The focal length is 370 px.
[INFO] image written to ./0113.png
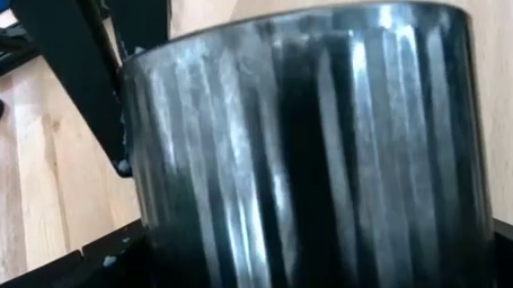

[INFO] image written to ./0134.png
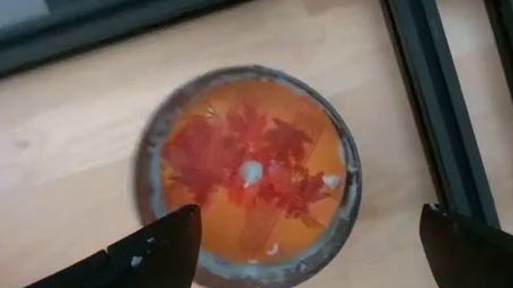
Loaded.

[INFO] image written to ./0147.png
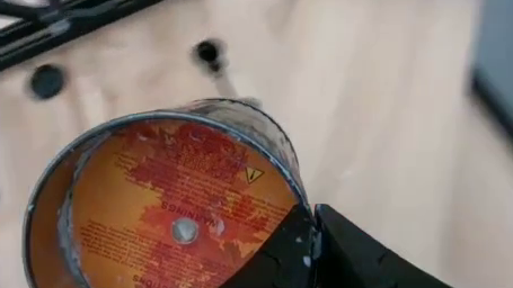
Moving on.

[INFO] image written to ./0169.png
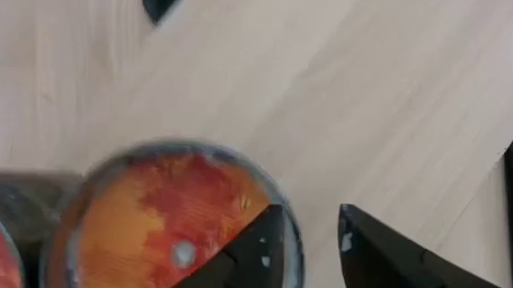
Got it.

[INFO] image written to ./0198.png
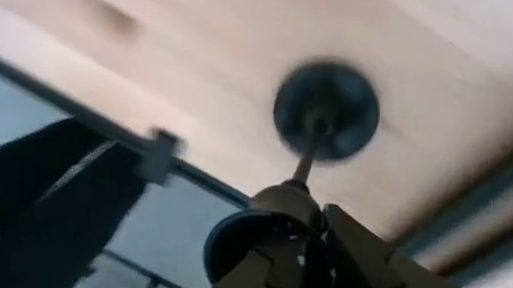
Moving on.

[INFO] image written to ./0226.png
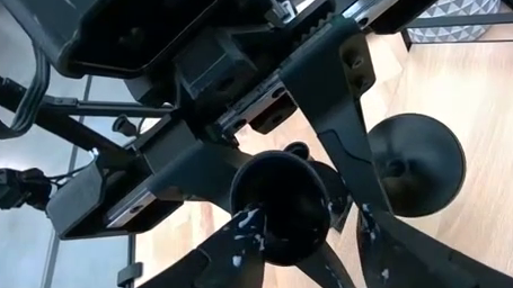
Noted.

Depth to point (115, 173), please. 0.141 m
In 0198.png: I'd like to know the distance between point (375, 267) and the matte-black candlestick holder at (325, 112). 0.175 m
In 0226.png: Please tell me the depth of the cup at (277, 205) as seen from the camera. 0.109 m
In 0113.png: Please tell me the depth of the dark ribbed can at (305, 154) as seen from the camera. 0.061 m
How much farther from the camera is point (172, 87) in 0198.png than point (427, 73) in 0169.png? 0.066 m
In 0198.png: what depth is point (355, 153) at 0.243 m
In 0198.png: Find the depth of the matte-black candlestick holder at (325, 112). 0.232 m
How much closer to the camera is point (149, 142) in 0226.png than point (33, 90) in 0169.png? 0.202 m
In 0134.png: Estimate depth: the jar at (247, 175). 0.129 m
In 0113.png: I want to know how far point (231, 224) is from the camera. 0.064 m
